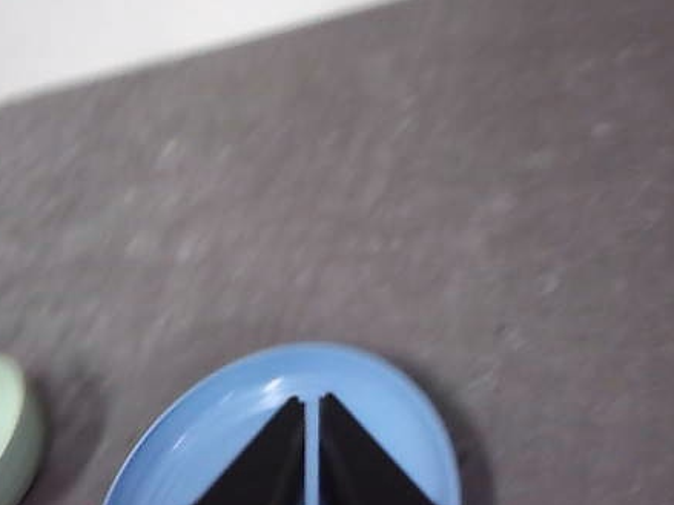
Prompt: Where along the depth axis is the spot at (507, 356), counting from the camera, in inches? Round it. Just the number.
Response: 15

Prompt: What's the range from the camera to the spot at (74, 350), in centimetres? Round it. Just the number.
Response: 52

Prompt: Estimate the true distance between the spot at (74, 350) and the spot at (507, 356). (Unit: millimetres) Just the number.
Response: 325

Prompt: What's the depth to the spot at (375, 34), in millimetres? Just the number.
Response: 681

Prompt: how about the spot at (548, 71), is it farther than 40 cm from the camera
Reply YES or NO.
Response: YES

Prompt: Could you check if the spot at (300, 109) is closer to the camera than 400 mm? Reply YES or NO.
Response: NO

